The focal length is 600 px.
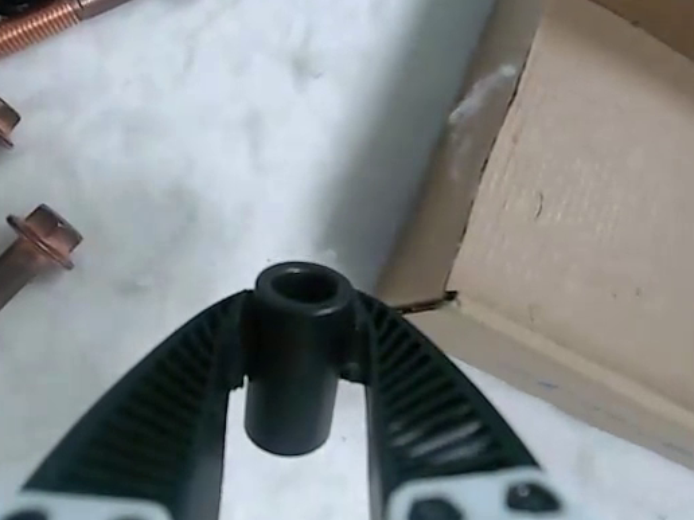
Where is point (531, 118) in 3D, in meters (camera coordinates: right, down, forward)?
(0.063, -0.048, 0.205)

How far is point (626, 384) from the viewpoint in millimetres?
145

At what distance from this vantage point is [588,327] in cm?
19.4

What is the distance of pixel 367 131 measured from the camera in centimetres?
19.3

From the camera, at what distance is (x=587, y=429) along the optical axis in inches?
7.40

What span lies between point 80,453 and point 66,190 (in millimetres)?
104

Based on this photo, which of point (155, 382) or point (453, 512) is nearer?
point (453, 512)

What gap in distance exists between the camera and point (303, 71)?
192mm

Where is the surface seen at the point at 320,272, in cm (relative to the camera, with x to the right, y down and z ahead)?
(-0.6, 0.3, 13.1)

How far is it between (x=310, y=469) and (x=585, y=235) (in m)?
0.115

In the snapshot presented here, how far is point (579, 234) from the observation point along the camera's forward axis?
0.200 metres

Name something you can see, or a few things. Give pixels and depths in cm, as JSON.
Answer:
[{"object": "upright black sleeve", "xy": [293, 372], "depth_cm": 12.0}]

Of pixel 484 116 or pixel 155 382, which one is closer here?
pixel 155 382

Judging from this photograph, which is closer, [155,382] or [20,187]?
[155,382]

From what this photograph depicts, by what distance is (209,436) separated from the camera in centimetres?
9.4

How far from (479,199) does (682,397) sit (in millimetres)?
110

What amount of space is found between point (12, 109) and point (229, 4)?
7.3 cm

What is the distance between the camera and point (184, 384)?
0.100 meters
